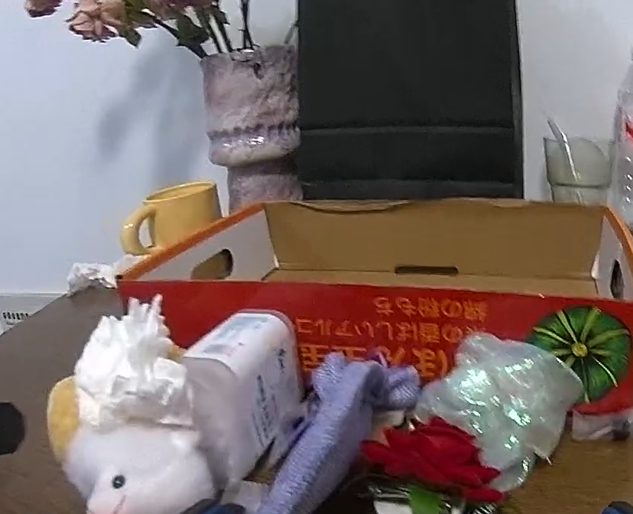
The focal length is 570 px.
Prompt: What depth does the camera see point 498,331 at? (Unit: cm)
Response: About 28.2 cm from the camera.

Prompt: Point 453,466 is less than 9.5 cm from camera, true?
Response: No.

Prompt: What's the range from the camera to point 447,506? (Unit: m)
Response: Looks like 0.212 m.

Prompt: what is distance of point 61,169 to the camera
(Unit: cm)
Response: 104.9 cm or so.

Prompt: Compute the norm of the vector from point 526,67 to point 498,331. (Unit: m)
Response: Looks like 0.486 m.

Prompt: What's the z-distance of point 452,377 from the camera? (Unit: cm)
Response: About 26.2 cm.

